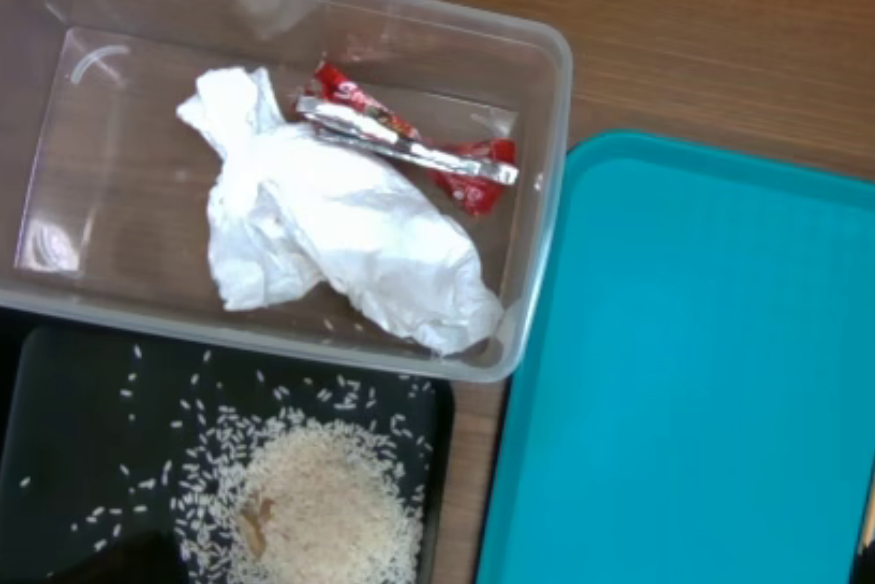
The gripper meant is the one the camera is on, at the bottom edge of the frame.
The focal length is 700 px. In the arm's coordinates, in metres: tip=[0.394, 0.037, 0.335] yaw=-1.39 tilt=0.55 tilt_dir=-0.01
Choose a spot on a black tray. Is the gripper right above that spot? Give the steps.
Black tray: pixel (39, 426)
Where the gripper would land: (457, 419)
Error right in the image ≈ -0.245 m
Error up in the image ≈ -0.007 m
Image right, in the arm's axes = (cos(yaw), sin(yaw)) = (cos(-1.39), sin(-1.39)) = (0.180, -0.984)
Image up, in the arm's axes = (-sin(yaw), cos(yaw)) = (0.984, 0.180)
Move = error right × image right + error up × image up = -0.245 × (0.180, -0.984) + (-0.007) × (0.984, 0.180) = (-0.051, 0.240) m
New position = tip + move = (0.394, 0.037) + (-0.051, 0.240) = (0.343, 0.277) m
Length of the move = √((-0.051)² + 0.240²) = 0.245 m
Lined up (within 0.02 m)? 0.245 ≥ 0.02, so no
